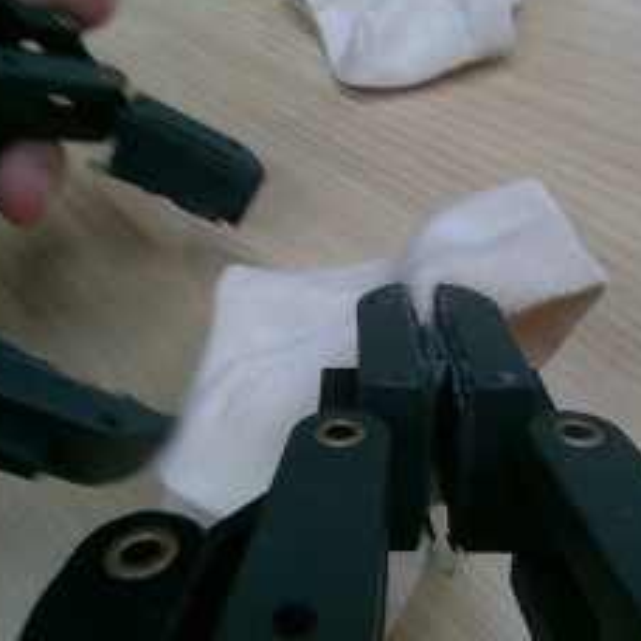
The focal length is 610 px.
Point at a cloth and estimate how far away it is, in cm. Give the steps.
Location: (411, 21)
Edge pixels: (319, 26), (513, 26)
Apparent span = 513 - 319 = 194 px
Actual span ~ 7.7 cm
Distance from the camera = focal length * actual span / apparent span = 610 * 7.7 / 194 = 24.2 cm
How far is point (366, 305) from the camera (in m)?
0.096
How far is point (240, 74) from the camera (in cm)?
24.7
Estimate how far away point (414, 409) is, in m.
0.077
